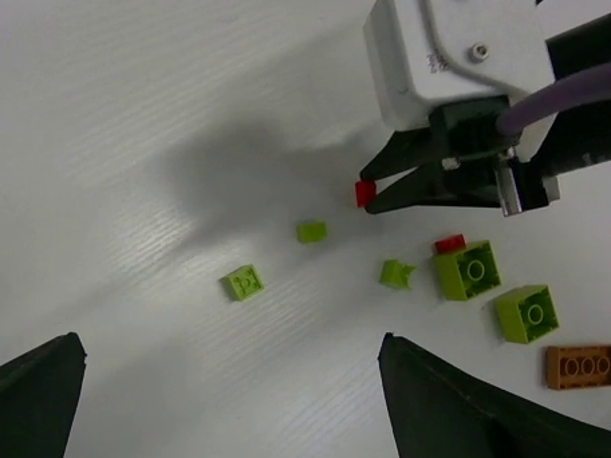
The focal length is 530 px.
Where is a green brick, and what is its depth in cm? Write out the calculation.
Pixel: (525, 308)
Edge pixels: (500, 322), (553, 306)
Size in pixels = √((553 − 500)² + (322 − 306)²) = 55 px
Actual size ≈ 3.8 cm
Depth = focal length × actual size ÷ size in pixels = 530 × 3.8 ÷ 55 = 36.6 cm
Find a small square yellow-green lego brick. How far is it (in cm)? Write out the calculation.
Pixel: (243, 283)
Edge pixels: (228, 291), (258, 276)
Size in pixels = √((258 − 228)² + (291 − 276)²) = 34 px
Actual size ≈ 2.0 cm
Depth = focal length × actual size ÷ size in pixels = 530 × 2.0 ÷ 34 = 31.2 cm
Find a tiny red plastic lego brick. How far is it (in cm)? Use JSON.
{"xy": [454, 243], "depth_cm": 35.1}
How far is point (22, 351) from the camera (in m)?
0.27
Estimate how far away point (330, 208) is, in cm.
32.8
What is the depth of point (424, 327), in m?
0.35
